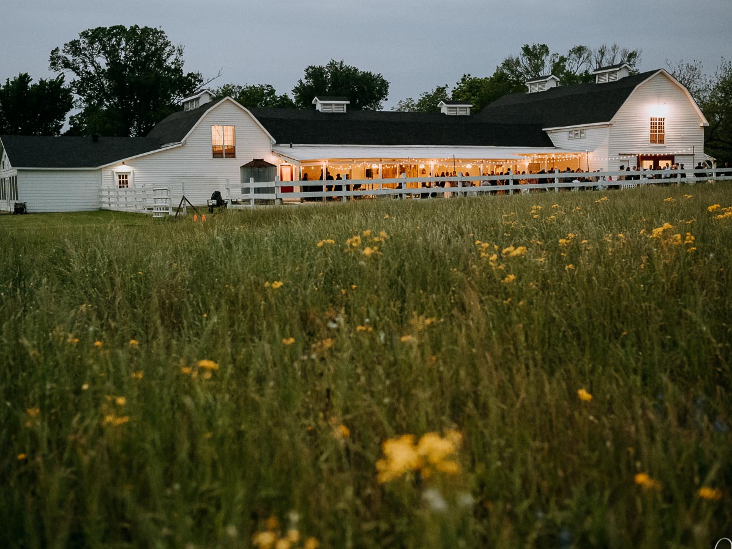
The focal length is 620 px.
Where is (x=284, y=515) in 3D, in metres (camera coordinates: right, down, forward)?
(-0.28, 0.82, 2.10)

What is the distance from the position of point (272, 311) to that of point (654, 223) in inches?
208

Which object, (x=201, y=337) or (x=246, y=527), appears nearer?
(x=246, y=527)

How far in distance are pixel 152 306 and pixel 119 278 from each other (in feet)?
3.40

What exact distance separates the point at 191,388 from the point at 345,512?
1248 millimetres

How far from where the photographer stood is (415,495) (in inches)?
83.0

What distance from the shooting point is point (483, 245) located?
5.67 metres

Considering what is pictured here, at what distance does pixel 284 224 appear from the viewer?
403 inches

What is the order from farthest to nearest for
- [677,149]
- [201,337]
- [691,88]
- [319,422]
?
1. [691,88]
2. [677,149]
3. [201,337]
4. [319,422]

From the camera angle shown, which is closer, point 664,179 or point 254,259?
point 254,259

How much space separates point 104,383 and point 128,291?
7.99 feet

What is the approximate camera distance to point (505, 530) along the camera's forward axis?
5.89 feet

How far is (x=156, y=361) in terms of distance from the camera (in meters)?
3.43

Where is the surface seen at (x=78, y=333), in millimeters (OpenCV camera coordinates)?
(-1876, 387, 4000)

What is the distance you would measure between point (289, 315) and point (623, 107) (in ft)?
137

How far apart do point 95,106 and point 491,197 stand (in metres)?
56.1

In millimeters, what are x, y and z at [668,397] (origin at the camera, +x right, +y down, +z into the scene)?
(1288, 524, 2640)

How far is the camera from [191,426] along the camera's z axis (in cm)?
268

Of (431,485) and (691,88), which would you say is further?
(691,88)

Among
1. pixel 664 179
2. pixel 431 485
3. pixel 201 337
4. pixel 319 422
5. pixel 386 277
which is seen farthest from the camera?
pixel 664 179

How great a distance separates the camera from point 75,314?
4575mm

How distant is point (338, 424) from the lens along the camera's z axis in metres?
2.57

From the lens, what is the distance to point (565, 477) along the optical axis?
2329mm
